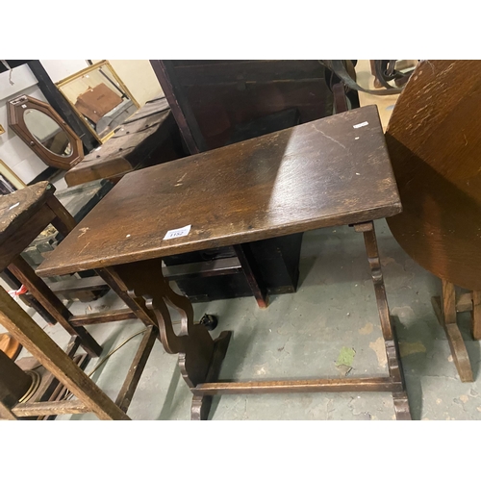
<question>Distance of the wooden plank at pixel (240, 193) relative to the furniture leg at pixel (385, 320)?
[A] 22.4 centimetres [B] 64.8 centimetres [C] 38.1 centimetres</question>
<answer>C</answer>
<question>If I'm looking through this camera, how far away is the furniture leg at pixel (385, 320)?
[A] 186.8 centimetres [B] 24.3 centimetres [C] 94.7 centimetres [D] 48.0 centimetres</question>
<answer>C</answer>
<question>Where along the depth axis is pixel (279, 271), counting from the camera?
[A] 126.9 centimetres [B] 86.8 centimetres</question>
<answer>A</answer>
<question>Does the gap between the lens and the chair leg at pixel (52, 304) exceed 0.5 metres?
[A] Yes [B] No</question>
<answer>A</answer>
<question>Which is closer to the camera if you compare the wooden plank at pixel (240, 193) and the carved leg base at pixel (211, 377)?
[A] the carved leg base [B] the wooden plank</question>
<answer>B</answer>
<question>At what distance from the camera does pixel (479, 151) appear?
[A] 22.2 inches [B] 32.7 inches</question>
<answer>B</answer>
